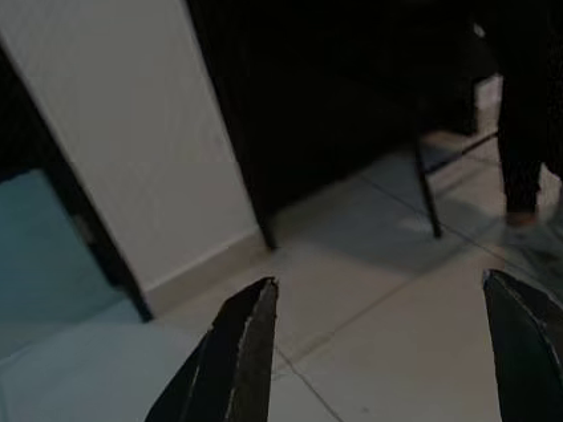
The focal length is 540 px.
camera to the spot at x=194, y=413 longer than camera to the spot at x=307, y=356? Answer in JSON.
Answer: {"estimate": false}
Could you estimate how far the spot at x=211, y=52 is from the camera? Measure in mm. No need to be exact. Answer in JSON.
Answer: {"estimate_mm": 1093}
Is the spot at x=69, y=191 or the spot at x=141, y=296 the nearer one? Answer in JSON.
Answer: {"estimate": "spot at x=69, y=191"}
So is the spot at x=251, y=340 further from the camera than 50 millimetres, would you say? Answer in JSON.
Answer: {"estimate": true}
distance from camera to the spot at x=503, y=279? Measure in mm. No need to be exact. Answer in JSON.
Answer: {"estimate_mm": 99}
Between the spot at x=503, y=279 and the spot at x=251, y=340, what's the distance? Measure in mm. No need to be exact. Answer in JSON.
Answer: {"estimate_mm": 48}
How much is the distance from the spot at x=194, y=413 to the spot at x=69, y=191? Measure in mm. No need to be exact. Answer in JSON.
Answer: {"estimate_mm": 1098}
